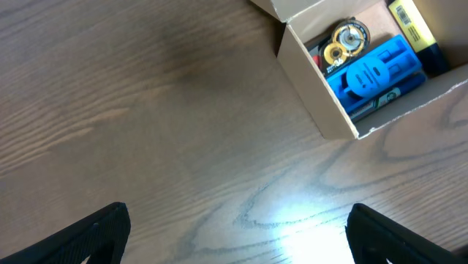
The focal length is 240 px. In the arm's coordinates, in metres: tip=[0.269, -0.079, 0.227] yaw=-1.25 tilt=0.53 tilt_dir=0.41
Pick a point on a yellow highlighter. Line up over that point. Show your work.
Yellow highlighter: at (406, 15)
Spot straight below the gripper: (243, 169)
Gap right in the picture ≈ 0.213 m
Gap up in the picture ≈ 0.205 m
Picture right, in the arm's axes = (cos(yaw), sin(yaw)) = (cos(-1.25), sin(-1.25)) = (0.315, -0.949)
Picture up, in the arm's axes = (-sin(yaw), cos(yaw)) = (0.949, 0.315)
Move = gap right × picture right + gap up × picture up = 0.213 × (0.315, -0.949) + 0.205 × (0.949, 0.315) = (0.262, -0.138) m
New position = tip + move = (0.269, -0.079) + (0.262, -0.138) = (0.531, -0.217) m
Length of the move = √(0.262² + (-0.138)²) = 0.296 m
Lined up before the move (within 0.02 m)? 0.296 ≥ 0.02, so no
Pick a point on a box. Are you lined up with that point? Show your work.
Box: at (309, 15)
Spot straight below the gripper: (243, 169)
Gap right in the picture ≈ 0.070 m
Gap up in the picture ≈ 0.169 m
Picture right, in the arm's axes = (cos(yaw), sin(yaw)) = (cos(-1.25), sin(-1.25)) = (0.315, -0.949)
Picture up, in the arm's axes = (-sin(yaw), cos(yaw)) = (0.949, 0.315)
Move = gap right × picture right + gap up × picture up = 0.070 × (0.315, -0.949) + 0.169 × (0.949, 0.315) = (0.182, -0.013) m
New position = tip + move = (0.269, -0.079) + (0.182, -0.013) = (0.451, -0.092) m
Length of the move = √(0.182² + (-0.013)²) = 0.182 m
Lined up (within 0.02 m)? 0.182 ≥ 0.02, so no
